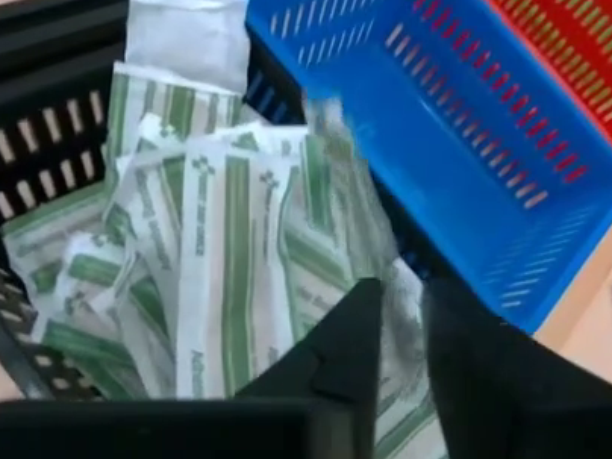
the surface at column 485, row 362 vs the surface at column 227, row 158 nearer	The surface at column 485, row 362
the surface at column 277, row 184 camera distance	143 mm
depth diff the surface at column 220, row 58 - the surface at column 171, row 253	34 mm
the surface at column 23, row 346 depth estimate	115 mm
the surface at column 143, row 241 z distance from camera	129 mm
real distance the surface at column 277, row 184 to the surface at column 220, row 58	51 mm
